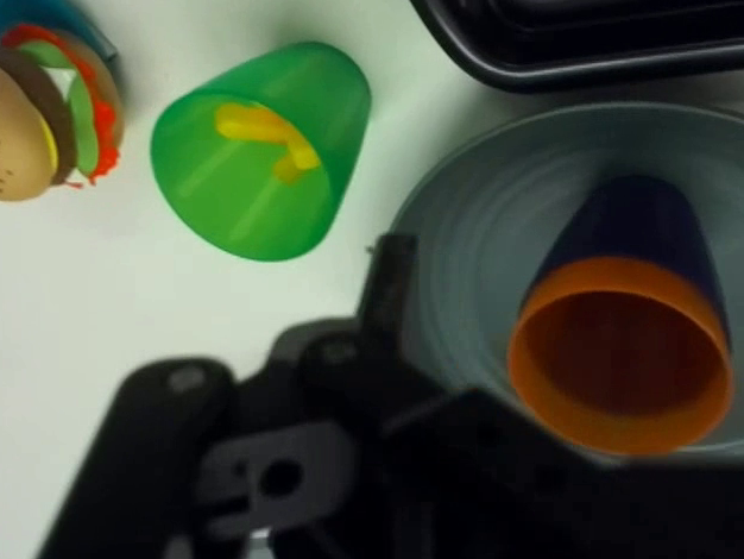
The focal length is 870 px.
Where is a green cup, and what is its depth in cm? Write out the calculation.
Location: (258, 136)
Edges: (215, 245), (296, 44)
Apparent size = sqrt((296 - 215)^2 + (245 - 44)^2) = 217 px
Physical size ≈ 9.1 cm
Depth = focal length * physical size / apparent size = 870 * 9.1 / 217 = 36.5 cm
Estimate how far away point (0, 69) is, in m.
0.375
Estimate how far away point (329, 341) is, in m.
0.117
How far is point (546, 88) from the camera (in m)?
0.346
